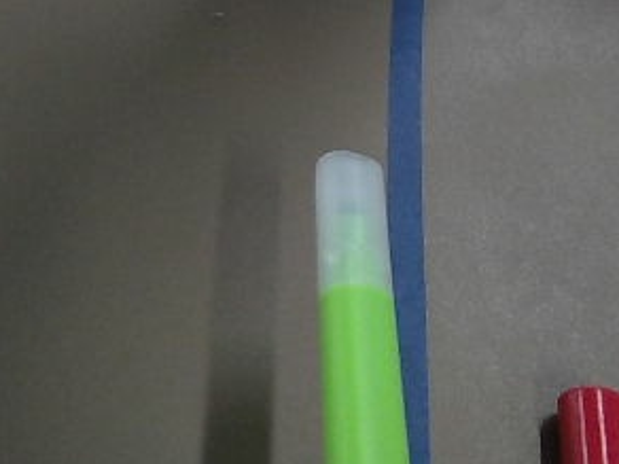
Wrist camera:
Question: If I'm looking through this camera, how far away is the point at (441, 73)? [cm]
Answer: roughly 30.5 centimeters

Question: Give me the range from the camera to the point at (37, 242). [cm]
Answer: roughly 26.3 centimeters

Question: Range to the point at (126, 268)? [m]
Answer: roughly 0.261 meters

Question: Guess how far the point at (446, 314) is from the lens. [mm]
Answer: roughly 260 millimeters

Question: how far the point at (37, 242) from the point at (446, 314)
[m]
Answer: roughly 0.111 meters

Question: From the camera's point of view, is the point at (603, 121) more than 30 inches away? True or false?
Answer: false

